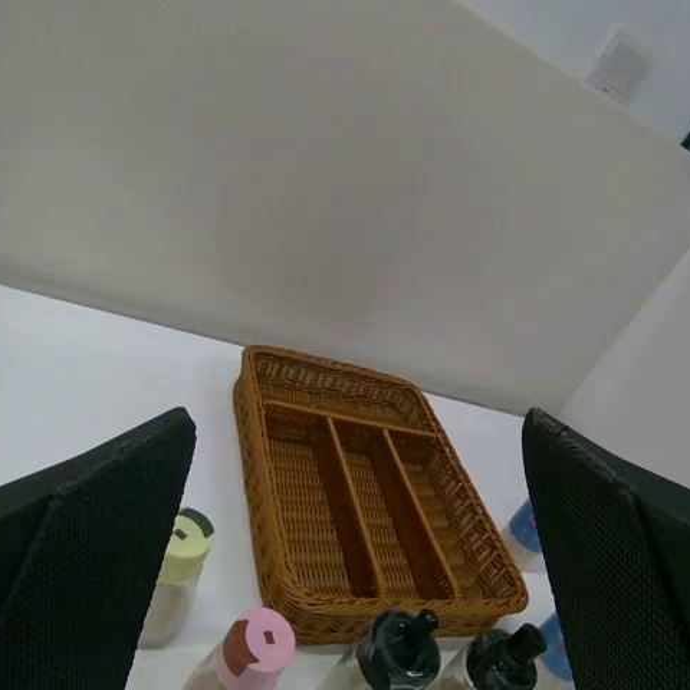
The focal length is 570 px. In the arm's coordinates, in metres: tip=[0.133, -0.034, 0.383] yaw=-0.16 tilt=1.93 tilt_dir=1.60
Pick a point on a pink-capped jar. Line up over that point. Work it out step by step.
Pink-capped jar: at (250, 660)
Spot straight below the gripper: below the image
Offset right in the image ≈ 0.051 m
Offset up in the image ≈ 0.106 m
Image right, in the arm's axes = (cos(yaw), sin(yaw)) = (cos(-0.16), sin(-0.16)) = (0.987, -0.159)
Image up, in the arm's axes = (-sin(yaw), cos(yaw)) = (0.159, 0.987)
Move = offset right * image right + offset up * image up = 0.051 * (0.987, -0.159) + 0.106 * (0.159, 0.987) = (0.067, 0.097) m
Goal = tip + move = (0.133, -0.034) + (0.067, 0.097) = (0.200, 0.063) m
Length of the move = sqrt(0.067^2 + 0.097^2) = 0.118 m
Already lined up (within 0.02 m)? 0.118 >= 0.02, so no
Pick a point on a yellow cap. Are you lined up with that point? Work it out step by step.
Yellow cap: at (193, 532)
Spot straight below the gripper: below the image
Offset right in the image ≈ -0.014 m
Offset up in the image ≈ 0.186 m
Image right, in the arm's axes = (cos(yaw), sin(yaw)) = (cos(-0.16), sin(-0.16)) = (0.987, -0.159)
Image up, in the arm's axes = (-sin(yaw), cos(yaw)) = (0.159, 0.987)
Move = offset right * image right + offset up * image up = -0.014 * (0.987, -0.159) + 0.186 * (0.159, 0.987) = (0.016, 0.186) m
Goal = tip + move = (0.133, -0.034) + (0.016, 0.186) = (0.149, 0.152) m
Length of the move = sqrt(0.016^2 + 0.186^2) = 0.187 m
Lined up (within 0.02 m)? 0.187 >= 0.02, so no
